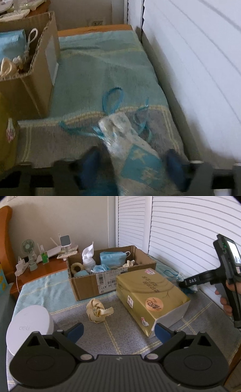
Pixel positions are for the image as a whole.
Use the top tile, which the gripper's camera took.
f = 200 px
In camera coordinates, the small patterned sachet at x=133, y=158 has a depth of 13.5 cm.
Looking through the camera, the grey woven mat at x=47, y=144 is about 18.2 cm away.
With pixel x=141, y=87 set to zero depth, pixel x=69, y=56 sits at 5.1 cm.
